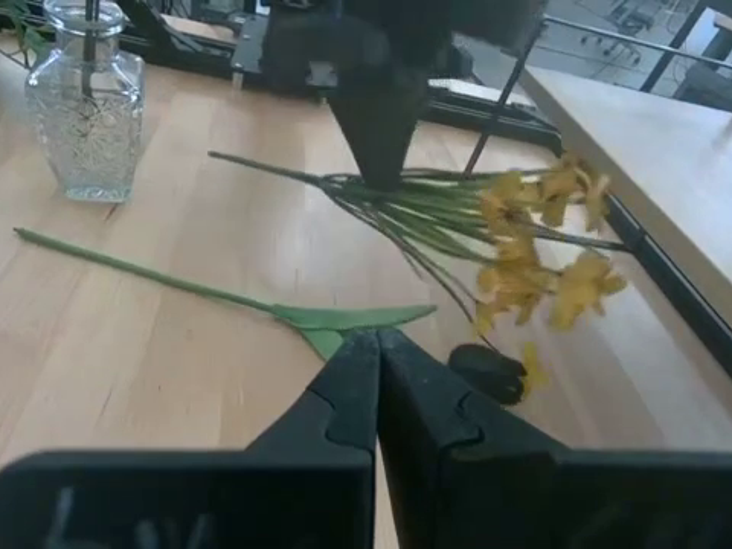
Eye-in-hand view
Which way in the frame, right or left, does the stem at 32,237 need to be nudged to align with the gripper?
right
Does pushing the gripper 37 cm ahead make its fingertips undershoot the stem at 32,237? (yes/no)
no
